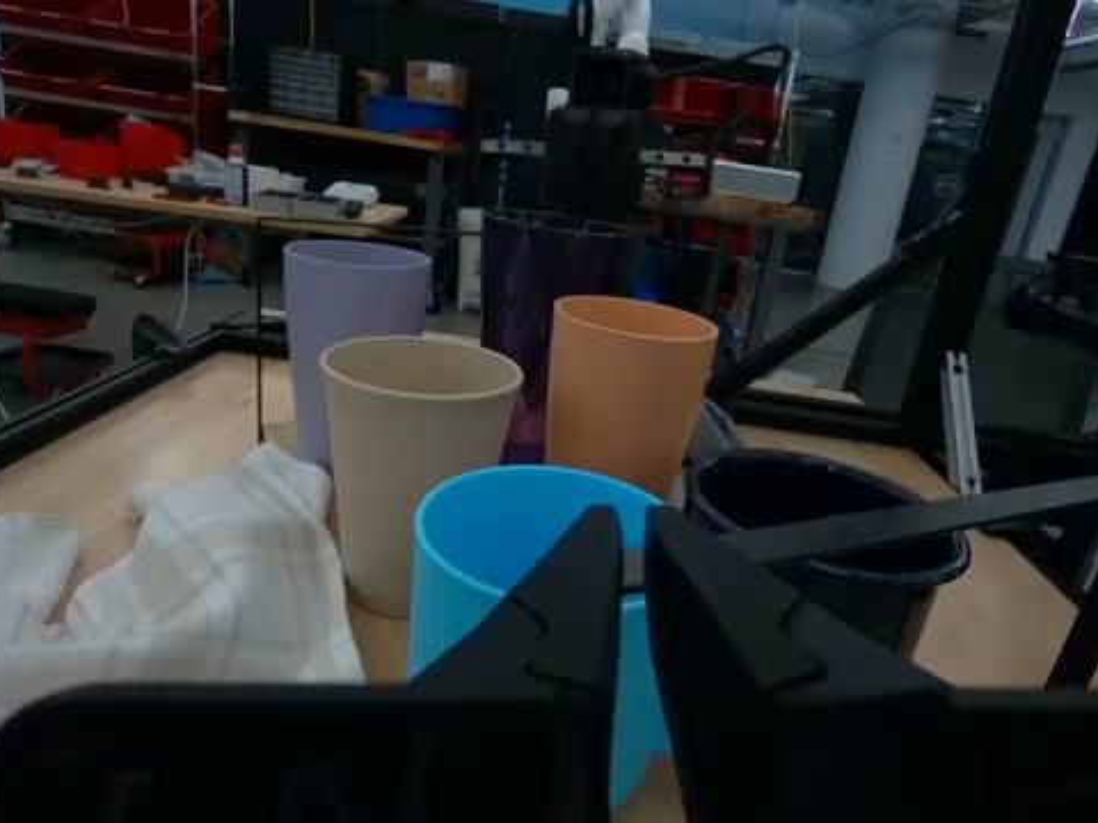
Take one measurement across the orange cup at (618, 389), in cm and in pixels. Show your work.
Physical size ≈ 7.0 cm
Opposite edges: (549, 372), (697, 410)
Size in pixels = sqrt((697 - 549)^2 + (410 - 372)^2) = 153 px
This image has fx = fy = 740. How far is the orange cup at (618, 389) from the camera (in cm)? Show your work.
Distance from the camera = focal length * physical size / size in pixels = 740 * 7.0 / 153 = 33.9 cm
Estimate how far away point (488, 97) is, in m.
4.726
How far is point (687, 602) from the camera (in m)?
0.082
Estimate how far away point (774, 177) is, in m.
2.496
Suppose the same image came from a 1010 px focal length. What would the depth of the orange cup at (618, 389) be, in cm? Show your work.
Distance from the camera = focal length * physical size / size in pixels = 1010 * 7.0 / 153 = 46.2 cm
